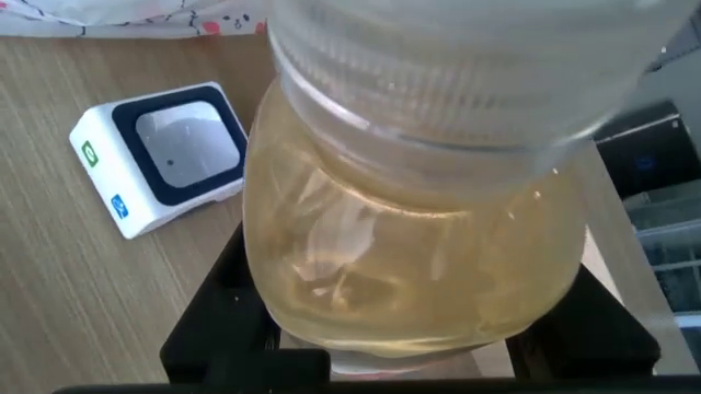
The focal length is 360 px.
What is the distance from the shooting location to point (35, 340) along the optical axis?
0.233 metres

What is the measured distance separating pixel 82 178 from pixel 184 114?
0.308 ft

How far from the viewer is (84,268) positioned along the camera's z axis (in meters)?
0.263

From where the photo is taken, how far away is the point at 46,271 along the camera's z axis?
0.813ft

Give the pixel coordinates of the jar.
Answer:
[416,219]

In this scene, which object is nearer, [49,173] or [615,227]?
[49,173]

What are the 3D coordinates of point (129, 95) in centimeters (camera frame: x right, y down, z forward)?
(-20.1, -9.2, 32.4)

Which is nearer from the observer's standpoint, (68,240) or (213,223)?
(68,240)

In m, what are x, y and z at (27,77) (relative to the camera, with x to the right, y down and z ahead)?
(-0.250, -0.093, 0.275)

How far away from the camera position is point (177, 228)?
318mm

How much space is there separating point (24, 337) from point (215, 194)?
0.151 metres

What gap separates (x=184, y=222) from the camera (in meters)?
0.323

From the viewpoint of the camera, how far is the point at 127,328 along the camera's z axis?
270mm

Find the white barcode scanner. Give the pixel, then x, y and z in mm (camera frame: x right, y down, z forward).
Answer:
[164,153], at (-141, -33, 272)

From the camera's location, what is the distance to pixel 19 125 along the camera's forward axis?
26.2cm

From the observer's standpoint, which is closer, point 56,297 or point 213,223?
point 56,297

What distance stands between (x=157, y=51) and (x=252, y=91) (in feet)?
0.348

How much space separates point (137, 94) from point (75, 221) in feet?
0.427

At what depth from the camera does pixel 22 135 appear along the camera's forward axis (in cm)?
26.2
